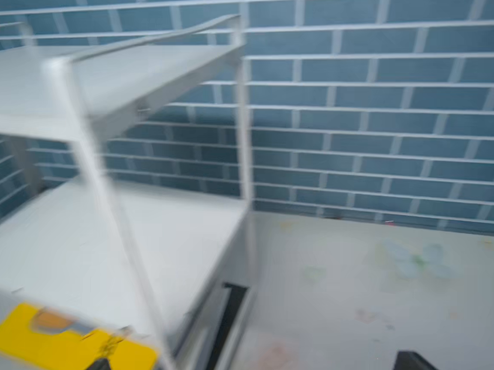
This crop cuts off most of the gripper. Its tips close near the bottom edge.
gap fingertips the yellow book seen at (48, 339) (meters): 0.343
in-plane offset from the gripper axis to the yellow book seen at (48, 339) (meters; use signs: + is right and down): [-0.231, 0.192]
